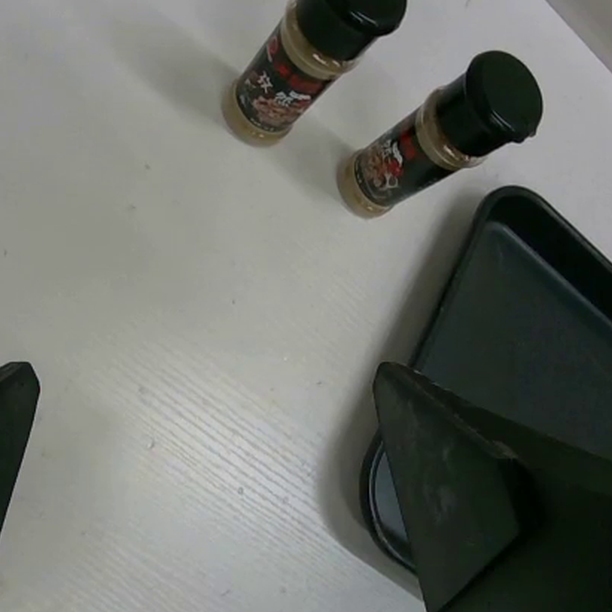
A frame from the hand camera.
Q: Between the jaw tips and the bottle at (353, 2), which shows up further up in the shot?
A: The bottle at (353, 2).
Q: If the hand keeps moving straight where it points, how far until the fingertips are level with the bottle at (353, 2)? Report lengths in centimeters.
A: 15.0 centimeters.
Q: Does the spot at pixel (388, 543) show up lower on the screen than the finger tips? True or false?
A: True.
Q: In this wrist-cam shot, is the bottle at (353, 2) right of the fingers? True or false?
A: True.
